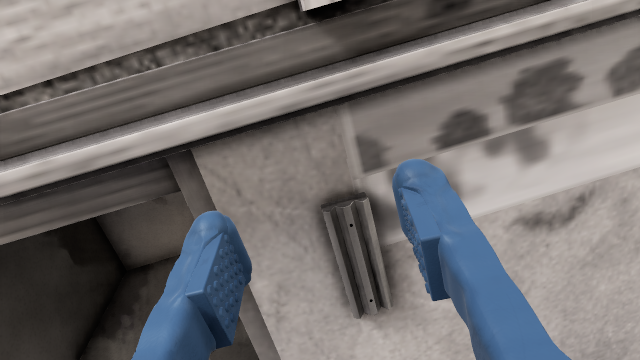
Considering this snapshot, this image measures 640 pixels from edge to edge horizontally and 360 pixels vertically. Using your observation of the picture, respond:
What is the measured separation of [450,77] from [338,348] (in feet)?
0.612

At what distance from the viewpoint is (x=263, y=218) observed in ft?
0.693

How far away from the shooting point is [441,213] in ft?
0.334

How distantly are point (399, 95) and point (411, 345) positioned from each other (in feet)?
0.579

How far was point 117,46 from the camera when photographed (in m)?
0.163

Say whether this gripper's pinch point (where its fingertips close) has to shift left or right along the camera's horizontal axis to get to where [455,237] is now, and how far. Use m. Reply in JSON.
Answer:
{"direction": "right", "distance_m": 0.034}

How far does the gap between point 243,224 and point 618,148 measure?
0.743 ft

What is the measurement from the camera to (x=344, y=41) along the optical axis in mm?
177

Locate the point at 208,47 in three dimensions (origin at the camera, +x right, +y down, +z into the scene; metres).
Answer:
(-0.050, -0.059, 0.170)

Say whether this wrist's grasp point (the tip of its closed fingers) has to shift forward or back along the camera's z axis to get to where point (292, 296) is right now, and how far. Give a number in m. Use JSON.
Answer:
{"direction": "forward", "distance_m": 0.100}

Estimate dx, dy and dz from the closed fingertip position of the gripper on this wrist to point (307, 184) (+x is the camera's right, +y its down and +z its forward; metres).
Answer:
(-0.006, -0.013, 0.072)

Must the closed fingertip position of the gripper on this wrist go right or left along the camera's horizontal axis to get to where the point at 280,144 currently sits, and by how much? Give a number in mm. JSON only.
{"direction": "left", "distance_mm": 20}

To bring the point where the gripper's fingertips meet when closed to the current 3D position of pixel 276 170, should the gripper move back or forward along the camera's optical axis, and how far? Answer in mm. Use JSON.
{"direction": "forward", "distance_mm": 66}

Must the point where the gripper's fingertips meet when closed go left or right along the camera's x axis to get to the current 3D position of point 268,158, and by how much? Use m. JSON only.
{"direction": "left", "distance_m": 0.026}

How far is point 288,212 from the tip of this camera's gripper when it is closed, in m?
0.079

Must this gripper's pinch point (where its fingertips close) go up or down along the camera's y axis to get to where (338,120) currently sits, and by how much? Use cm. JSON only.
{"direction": "up", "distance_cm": 4.6}

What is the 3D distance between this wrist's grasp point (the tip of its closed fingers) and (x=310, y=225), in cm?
8.3

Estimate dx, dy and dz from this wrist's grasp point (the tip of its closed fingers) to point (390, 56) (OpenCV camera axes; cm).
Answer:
(3.0, -6.8, 2.6)

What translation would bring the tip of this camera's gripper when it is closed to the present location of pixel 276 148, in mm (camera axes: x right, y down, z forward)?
(-22, -32, 62)

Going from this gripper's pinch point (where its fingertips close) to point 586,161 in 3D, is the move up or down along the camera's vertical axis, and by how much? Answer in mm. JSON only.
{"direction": "up", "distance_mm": 27}
